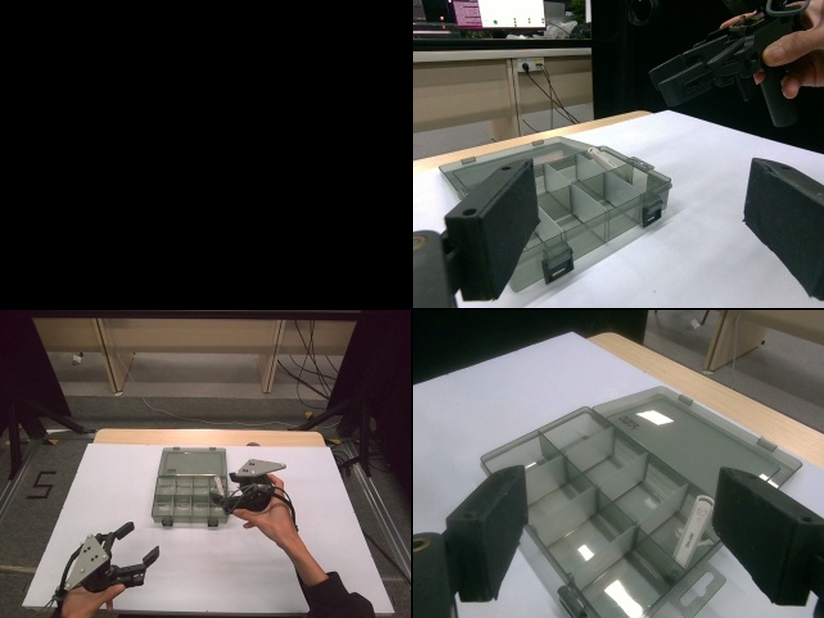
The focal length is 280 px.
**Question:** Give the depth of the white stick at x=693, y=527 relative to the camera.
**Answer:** 21.9 cm.

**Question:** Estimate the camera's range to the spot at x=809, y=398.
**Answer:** 155.0 cm.

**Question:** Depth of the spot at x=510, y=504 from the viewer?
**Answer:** 8.0 cm.

